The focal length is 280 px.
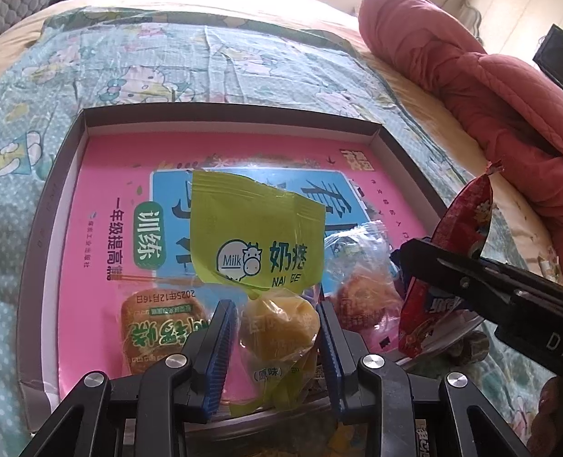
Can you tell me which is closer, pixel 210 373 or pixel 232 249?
pixel 210 373

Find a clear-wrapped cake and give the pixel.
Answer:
(364, 292)

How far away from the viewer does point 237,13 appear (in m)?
0.55

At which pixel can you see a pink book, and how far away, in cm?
(111, 178), 17.4 cm

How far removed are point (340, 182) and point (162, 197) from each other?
0.494 ft

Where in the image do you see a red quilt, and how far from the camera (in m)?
(489, 82), 0.473 m

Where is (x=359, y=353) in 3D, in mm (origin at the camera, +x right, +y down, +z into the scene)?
(26, 41, 83)

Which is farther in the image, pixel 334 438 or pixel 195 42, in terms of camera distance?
pixel 195 42

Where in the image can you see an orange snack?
(156,324)

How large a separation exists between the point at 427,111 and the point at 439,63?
0.707 feet

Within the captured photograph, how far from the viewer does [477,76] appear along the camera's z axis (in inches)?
19.17

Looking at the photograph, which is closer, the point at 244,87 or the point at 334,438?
the point at 334,438

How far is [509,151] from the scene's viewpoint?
0.48m

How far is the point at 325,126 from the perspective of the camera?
273 mm

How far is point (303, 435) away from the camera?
0.12 m

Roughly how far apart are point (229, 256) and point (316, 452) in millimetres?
113

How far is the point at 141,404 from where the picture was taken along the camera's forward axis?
5.6cm

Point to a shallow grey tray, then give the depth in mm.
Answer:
(234, 116), 233 mm

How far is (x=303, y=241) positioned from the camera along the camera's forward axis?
4.79 inches

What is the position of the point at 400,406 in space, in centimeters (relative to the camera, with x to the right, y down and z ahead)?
(3.1, 4.5, 5.7)

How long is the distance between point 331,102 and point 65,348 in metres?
0.39

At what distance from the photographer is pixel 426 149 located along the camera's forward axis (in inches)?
15.22

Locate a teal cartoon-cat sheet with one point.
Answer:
(11, 150)
